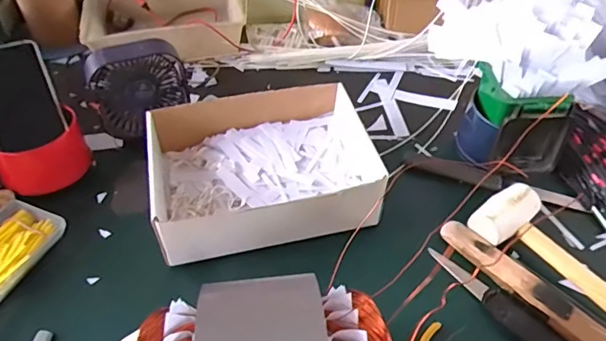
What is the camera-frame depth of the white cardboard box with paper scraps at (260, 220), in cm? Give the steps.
Opposite edges: (149, 216), (386, 168)
True size across the line of sight ≈ 27.5 cm
Size in pixels = √((386 - 149)² + (216 - 168)²) = 242 px
Focal length ≈ 470 px
Depth = focal length × true size / size in pixels = 470 × 27.5 / 242 = 53.4 cm
